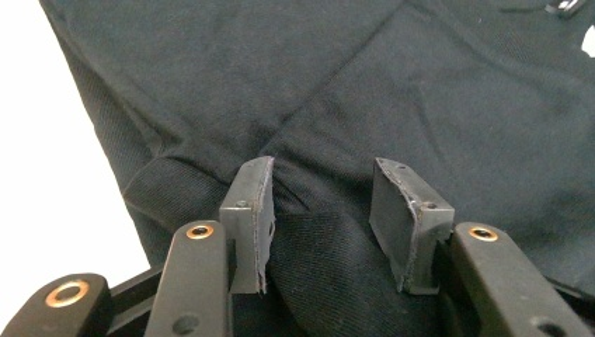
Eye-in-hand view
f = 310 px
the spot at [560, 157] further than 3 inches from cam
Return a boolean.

true

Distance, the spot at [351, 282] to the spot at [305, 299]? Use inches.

Best guess: 0.6 inches.

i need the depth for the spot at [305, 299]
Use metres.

Roughly 0.091 metres from the viewpoint.

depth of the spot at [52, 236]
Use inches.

The spot at [52, 236] sits about 4.4 inches away.

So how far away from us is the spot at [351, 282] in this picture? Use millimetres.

Around 91 millimetres.

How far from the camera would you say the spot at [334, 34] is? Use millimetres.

Around 177 millimetres.

